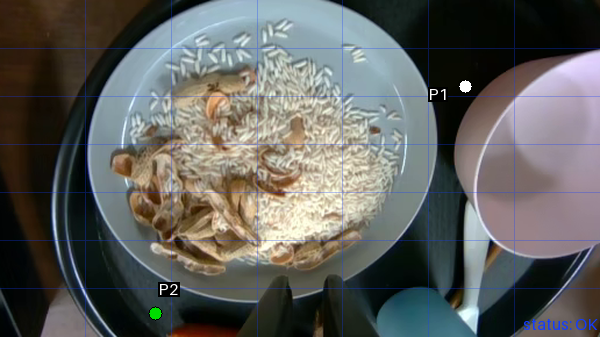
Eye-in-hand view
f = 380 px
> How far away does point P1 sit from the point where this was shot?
Around 22.1 cm
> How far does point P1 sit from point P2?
Around 25.5 cm
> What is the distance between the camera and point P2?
Around 26.9 cm
